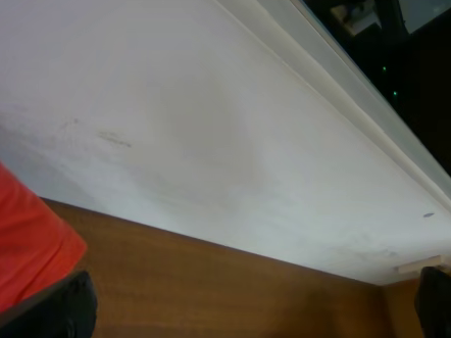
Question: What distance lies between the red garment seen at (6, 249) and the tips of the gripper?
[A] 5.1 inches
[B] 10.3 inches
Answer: B

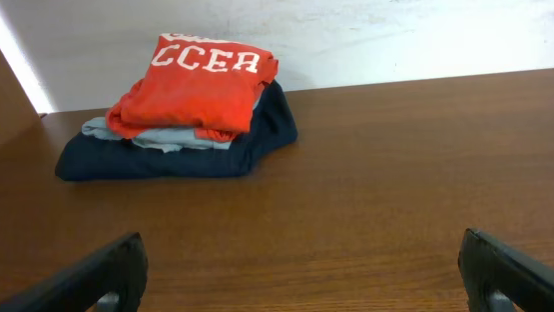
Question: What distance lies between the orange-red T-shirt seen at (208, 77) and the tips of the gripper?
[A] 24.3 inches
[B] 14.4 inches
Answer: B

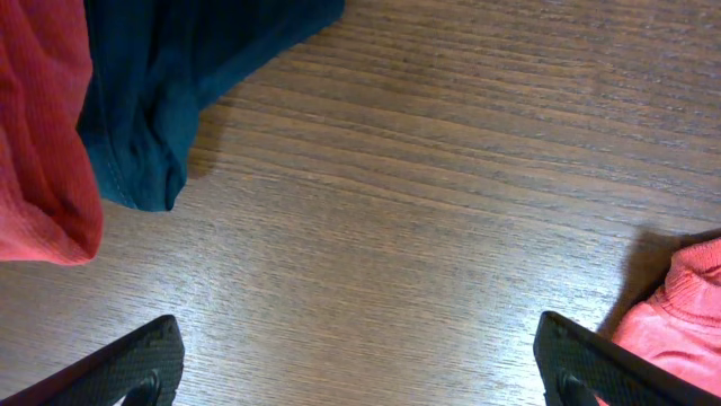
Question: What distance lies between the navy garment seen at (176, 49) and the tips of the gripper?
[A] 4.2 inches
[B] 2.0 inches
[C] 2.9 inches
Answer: A

